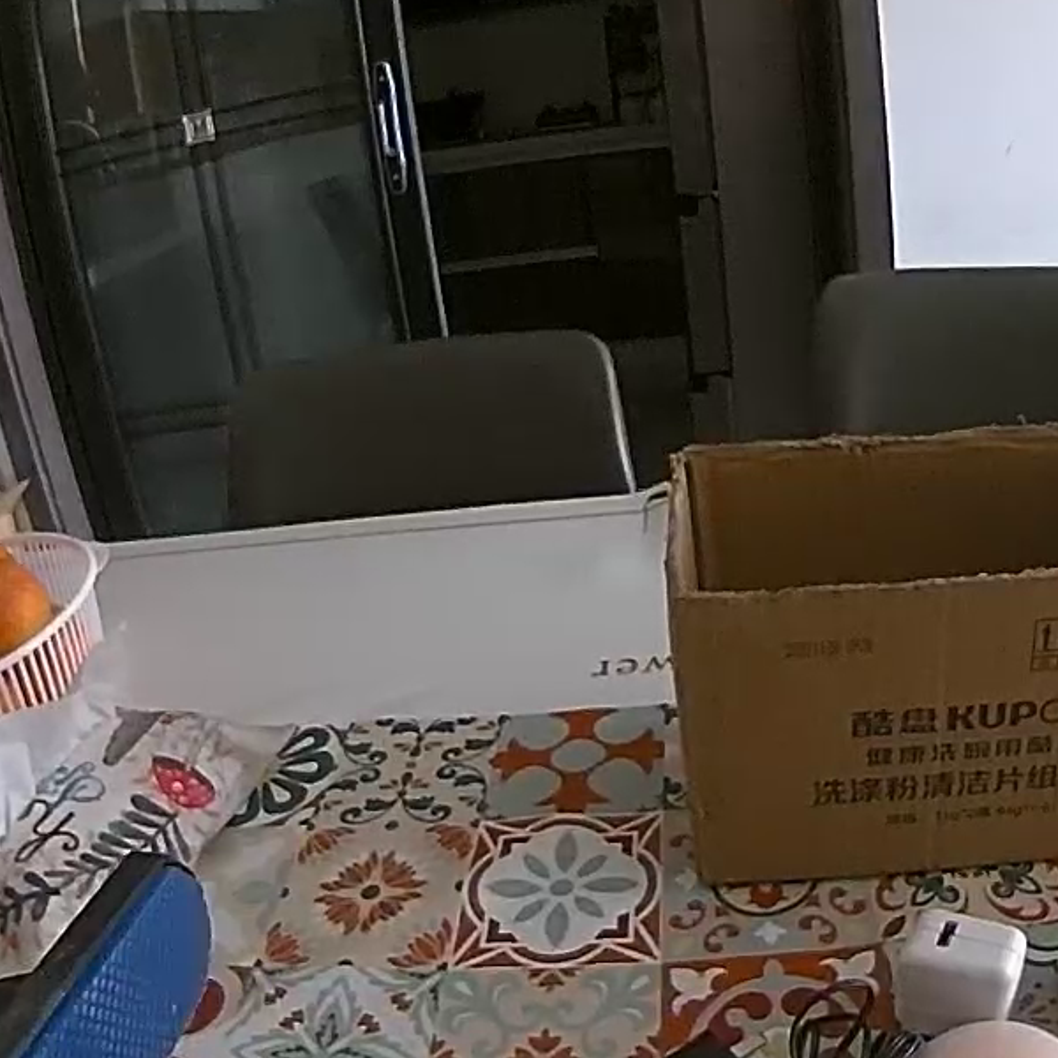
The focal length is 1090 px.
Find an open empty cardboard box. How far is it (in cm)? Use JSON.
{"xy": [951, 662], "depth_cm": 40.6}
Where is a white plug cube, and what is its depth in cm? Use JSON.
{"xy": [960, 970], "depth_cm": 36.5}
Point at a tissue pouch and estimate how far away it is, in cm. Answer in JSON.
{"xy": [87, 820], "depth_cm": 45.5}
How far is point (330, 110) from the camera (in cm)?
162.1
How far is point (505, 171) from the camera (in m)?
3.41
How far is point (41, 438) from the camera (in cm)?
178.1
